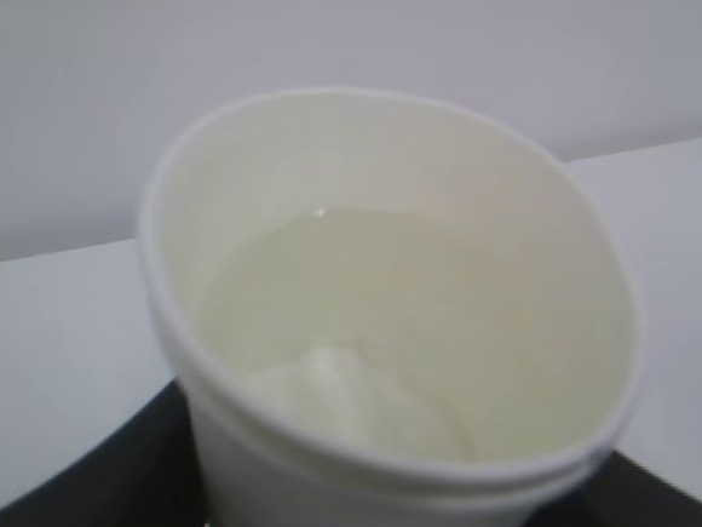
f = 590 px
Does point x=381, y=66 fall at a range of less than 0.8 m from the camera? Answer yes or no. Yes
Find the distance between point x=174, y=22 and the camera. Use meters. 0.277 m or so.
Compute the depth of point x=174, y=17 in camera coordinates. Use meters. It's roughly 0.276 m from the lens.
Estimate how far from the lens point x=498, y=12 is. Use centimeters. It's 33.3 cm away.
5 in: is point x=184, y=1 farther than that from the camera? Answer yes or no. Yes
